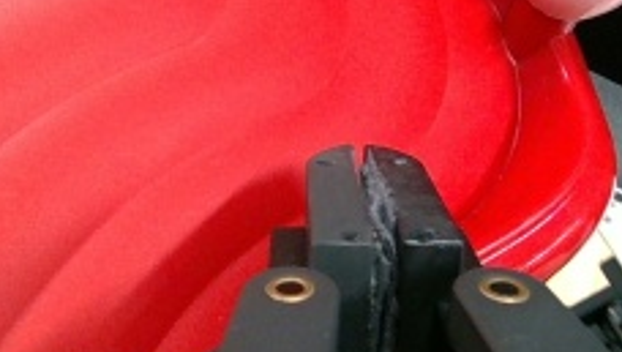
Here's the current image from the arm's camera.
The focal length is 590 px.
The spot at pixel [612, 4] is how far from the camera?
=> ~14.6 cm
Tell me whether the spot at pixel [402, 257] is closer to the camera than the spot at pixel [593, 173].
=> Yes
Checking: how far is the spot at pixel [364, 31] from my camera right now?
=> ~15.1 cm
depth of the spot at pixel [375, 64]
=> ~14.9 cm
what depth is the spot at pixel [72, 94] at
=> ~11.6 cm
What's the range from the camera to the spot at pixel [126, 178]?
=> ~11.5 cm
